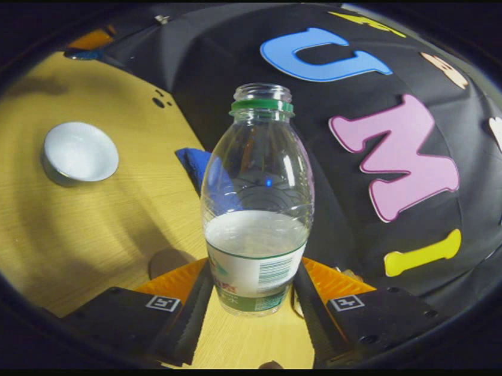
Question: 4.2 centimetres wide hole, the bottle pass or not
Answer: no

